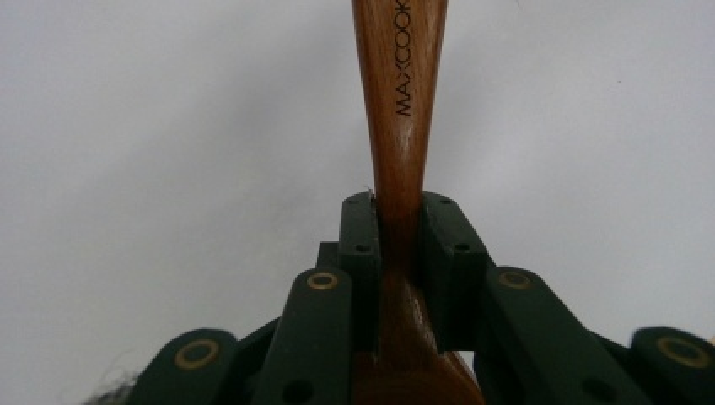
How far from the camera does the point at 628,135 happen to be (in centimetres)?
16.9

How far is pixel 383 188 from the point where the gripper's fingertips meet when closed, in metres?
0.026

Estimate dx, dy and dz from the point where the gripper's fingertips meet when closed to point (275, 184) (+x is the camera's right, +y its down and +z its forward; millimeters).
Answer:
(-45, -15, 46)

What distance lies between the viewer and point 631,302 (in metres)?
0.162

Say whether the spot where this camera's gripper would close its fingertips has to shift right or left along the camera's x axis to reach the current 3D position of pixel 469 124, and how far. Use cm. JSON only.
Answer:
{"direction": "right", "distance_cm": 4.2}

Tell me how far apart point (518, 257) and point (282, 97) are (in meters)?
0.130

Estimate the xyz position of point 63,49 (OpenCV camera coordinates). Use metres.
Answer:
(-0.136, -0.071, 0.168)

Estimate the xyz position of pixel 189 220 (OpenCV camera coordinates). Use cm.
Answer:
(-7.1, 0.7, 15.5)

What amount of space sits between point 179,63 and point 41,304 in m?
0.117

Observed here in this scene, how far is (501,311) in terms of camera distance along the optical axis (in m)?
0.062

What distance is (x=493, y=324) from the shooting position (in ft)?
0.215

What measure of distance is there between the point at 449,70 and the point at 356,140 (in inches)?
2.24

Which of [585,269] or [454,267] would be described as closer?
[454,267]

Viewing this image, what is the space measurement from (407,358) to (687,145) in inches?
6.87

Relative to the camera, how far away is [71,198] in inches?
6.10

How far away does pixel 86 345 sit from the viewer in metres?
0.145

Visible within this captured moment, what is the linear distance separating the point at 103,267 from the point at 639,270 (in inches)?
9.11

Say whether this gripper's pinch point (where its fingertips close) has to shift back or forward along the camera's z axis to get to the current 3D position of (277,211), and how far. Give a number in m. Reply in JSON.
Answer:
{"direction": "forward", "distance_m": 0.044}

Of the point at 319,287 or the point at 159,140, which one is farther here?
the point at 159,140

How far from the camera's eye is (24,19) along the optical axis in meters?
0.170

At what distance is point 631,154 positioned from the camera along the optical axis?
0.550 ft

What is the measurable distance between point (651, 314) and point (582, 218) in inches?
2.03

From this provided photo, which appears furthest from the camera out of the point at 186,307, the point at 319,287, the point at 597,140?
the point at 597,140

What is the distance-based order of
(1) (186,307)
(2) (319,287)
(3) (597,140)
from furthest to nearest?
(3) (597,140) → (1) (186,307) → (2) (319,287)

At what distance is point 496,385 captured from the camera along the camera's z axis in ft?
0.221

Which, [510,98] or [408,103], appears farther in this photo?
[510,98]

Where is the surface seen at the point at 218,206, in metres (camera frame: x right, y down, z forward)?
(-0.060, 0.002, 0.157)
